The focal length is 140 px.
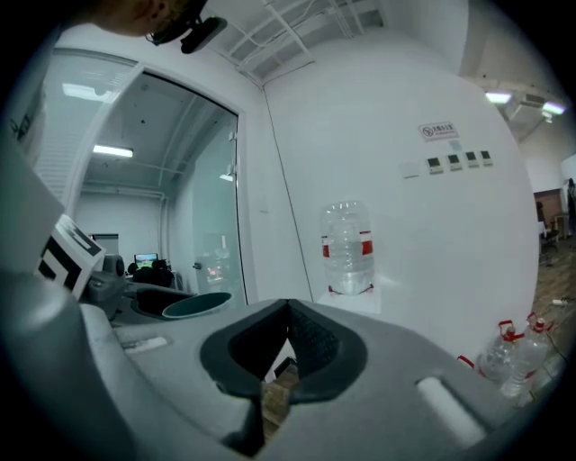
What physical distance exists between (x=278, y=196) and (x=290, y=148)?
0.42 m

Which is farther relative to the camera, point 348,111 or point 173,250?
point 173,250

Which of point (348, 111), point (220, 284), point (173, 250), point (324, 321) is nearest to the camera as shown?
point (324, 321)

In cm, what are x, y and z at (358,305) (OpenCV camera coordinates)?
(30.6, 32.8, 50.8)

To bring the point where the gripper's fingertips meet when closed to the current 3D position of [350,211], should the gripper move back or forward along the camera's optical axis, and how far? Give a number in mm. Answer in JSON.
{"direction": "forward", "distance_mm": 468}

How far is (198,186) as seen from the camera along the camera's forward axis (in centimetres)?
136.0

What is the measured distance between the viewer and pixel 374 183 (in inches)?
27.26

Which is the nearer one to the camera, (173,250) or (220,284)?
(220,284)

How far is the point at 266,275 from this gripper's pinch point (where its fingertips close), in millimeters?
945

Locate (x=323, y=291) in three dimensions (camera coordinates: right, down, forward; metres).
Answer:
(0.234, 0.407, 0.847)

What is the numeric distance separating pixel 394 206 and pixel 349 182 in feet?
0.99

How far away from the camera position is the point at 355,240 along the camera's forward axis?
1.803ft

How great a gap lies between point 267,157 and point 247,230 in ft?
2.36

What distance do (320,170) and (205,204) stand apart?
1.11 meters

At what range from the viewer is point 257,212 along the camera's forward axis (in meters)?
1.02

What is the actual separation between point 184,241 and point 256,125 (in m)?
2.54

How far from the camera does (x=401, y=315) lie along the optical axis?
573 millimetres

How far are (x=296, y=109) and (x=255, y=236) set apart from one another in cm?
118.6

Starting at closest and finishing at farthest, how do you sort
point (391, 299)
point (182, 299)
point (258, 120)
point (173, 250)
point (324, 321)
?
point (324, 321) < point (182, 299) < point (391, 299) < point (258, 120) < point (173, 250)

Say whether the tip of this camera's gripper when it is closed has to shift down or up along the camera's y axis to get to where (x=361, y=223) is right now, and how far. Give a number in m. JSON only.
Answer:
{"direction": "up", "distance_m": 0.083}

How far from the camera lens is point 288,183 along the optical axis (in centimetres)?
101.7

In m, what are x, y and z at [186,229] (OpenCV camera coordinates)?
(-2.013, -0.028, 2.316)

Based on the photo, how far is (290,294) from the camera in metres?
0.98

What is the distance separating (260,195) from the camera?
107.0 centimetres

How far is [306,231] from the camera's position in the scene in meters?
0.93

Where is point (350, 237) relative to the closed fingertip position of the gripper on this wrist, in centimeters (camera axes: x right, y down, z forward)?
(27.7, -2.4, 45.3)

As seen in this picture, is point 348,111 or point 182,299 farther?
point 348,111
